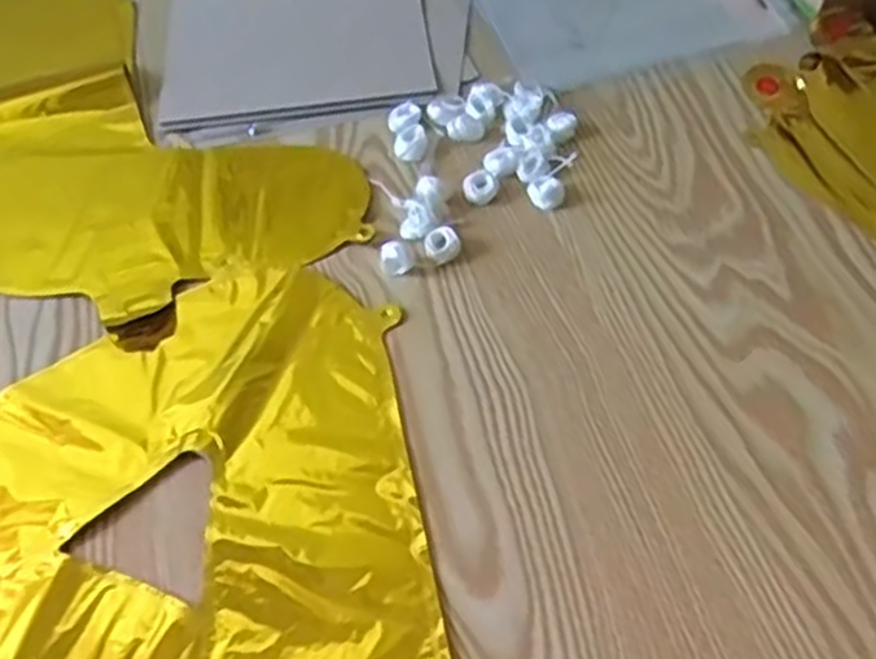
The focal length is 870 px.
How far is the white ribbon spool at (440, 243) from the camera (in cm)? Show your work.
Edges: (442, 225), (442, 265)
True span ≈ 2.3 cm
Span in pixels = 265 − 225 = 40 px
Distance from the camera = focal length × true span / span in pixels = 870 × 2.3 / 40 = 50.0 cm
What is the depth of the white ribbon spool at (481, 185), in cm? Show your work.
Edges: (462, 187), (500, 187)
True span ≈ 2.3 cm
Span in pixels = 500 − 462 = 38 px
Distance from the camera = focal length × true span / span in pixels = 870 × 2.3 / 38 = 52.7 cm
